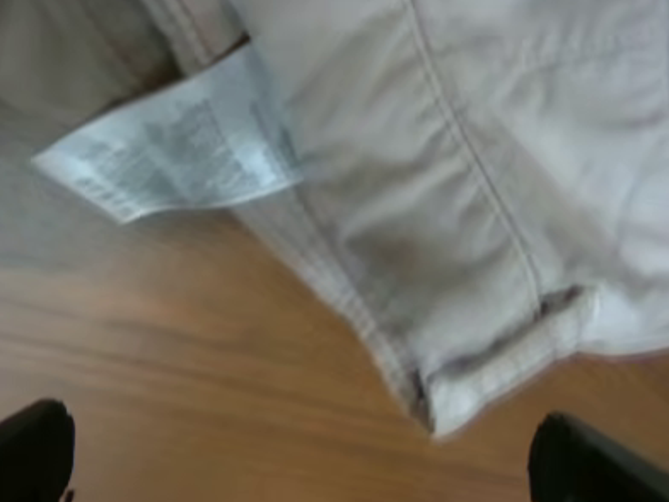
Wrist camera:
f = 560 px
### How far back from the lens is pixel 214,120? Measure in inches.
Roughly 6.1in from the viewpoint.

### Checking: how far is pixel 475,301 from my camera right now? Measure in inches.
Its depth is about 8.6in.

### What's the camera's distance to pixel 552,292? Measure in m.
0.233m, roughly.

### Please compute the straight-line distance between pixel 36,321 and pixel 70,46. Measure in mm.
Somewhere around 97mm.

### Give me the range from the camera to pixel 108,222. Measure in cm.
Estimated at 17.1cm.

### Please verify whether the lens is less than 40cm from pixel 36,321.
Yes

